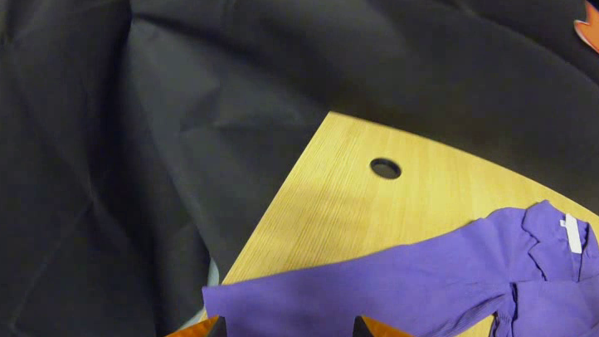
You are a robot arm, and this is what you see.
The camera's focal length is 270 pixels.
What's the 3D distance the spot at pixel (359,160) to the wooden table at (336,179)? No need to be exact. About 69 millimeters
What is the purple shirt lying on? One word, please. Table
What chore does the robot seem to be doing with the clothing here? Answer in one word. Folding
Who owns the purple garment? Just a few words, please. Can't tell from the photo
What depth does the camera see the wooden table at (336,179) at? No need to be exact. About 404 millimeters
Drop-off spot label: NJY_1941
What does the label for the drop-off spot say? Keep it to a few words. NJY_1941
